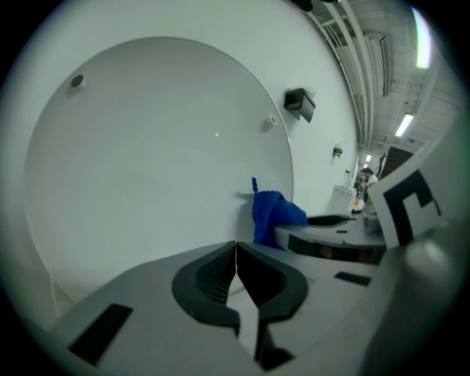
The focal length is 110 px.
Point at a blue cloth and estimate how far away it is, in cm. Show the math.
Pixel: (273, 215)
Edge pixels: (252, 214), (305, 212)
Apparent span = sqrt((305 - 252)**2 + (214 - 212)**2) = 53 px
True span ~ 6.9 cm
Depth = focal length * true span / apparent span = 110 * 6.9 / 53 = 14.3 cm
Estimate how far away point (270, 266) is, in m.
0.060
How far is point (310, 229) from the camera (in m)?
0.093
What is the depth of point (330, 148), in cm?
99.5
